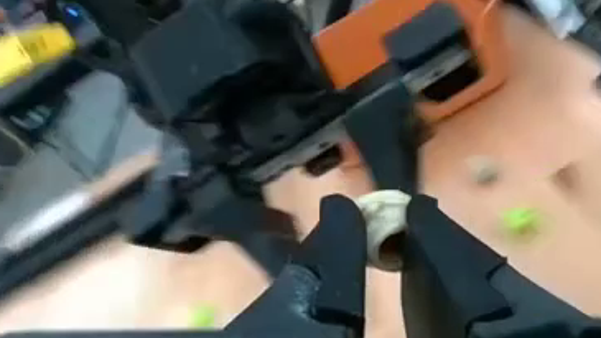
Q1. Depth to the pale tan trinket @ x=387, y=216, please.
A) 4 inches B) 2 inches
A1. A)

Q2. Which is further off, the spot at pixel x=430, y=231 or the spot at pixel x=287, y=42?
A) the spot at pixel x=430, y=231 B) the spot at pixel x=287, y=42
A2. B)

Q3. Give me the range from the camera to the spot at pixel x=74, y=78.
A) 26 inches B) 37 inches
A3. B)

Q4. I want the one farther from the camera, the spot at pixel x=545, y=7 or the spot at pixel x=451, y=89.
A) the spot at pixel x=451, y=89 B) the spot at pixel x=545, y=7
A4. B)

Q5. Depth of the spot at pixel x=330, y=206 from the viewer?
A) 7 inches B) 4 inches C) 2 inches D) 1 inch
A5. B)

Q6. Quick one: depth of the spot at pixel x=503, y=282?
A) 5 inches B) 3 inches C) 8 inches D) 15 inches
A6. B)

